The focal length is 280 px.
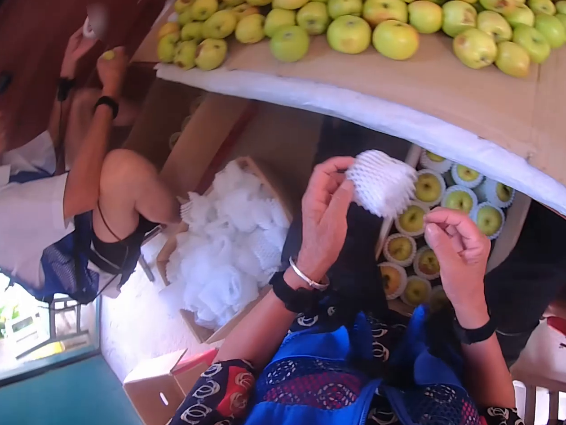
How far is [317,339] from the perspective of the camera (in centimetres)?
31.6

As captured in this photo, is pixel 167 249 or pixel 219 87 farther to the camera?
pixel 167 249

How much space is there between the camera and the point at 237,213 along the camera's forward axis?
0.589 metres

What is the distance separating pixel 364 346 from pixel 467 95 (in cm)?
38.5

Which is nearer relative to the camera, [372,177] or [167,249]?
[372,177]

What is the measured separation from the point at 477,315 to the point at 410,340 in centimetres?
9.7

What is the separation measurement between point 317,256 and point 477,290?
18.5cm

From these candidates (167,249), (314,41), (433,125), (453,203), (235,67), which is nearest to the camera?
(433,125)

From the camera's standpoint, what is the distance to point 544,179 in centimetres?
25.7

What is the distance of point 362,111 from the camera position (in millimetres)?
377

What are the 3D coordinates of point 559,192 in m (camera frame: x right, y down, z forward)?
(0.389, -0.041, 0.245)

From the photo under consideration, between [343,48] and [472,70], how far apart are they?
20.1 centimetres

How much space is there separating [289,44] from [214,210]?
397 mm

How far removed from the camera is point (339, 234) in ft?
0.980

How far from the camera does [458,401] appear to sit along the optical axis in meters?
0.184

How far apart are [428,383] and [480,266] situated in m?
0.141

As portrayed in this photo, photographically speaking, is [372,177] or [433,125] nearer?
[372,177]

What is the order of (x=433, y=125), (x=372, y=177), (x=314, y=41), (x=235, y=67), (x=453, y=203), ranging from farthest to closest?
1. (x=453, y=203)
2. (x=235, y=67)
3. (x=314, y=41)
4. (x=433, y=125)
5. (x=372, y=177)

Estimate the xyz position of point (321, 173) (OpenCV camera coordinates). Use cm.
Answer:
(4.2, -4.4, 30.8)

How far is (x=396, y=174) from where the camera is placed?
0.297 meters

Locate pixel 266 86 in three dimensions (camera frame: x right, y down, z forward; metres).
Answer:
(-0.038, -0.215, 0.442)

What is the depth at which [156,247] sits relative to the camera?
108.8cm

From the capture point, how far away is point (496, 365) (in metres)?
0.223
